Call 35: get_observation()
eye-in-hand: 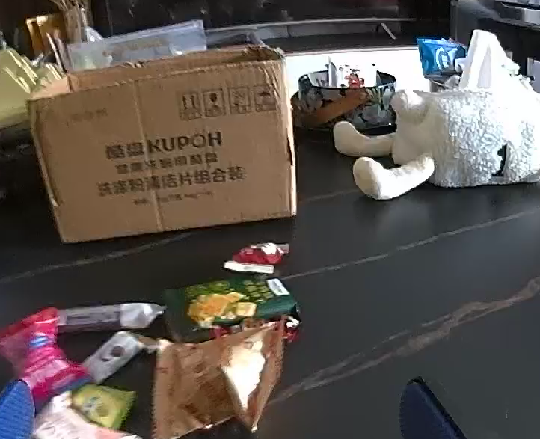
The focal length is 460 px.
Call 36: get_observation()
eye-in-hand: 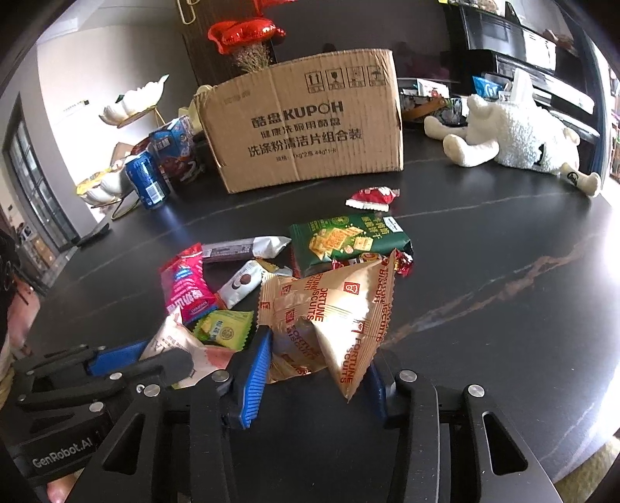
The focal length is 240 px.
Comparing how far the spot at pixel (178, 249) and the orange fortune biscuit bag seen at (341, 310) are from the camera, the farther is the spot at pixel (178, 249).
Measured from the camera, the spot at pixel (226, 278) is 7.8 inches away.
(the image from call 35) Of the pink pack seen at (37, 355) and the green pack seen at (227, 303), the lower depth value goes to the pink pack.
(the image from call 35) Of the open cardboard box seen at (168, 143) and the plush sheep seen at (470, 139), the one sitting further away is the plush sheep.
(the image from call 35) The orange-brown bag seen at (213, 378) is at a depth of 9.2 inches.
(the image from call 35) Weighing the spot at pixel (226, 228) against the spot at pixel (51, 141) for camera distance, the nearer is the spot at pixel (51, 141).
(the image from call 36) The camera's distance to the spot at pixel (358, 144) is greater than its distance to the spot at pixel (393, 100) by 1.8 inches.
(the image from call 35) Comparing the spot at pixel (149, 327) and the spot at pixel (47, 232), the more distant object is the spot at pixel (47, 232).
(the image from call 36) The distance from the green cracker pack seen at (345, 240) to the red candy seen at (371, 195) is 2.1 inches.
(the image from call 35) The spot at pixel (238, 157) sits 15.9 inches from the camera.
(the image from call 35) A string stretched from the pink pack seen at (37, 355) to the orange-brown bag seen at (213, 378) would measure 5.0 inches.
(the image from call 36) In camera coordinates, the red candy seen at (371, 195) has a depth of 7.5 inches.
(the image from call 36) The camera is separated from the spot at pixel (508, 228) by 6.7 inches.
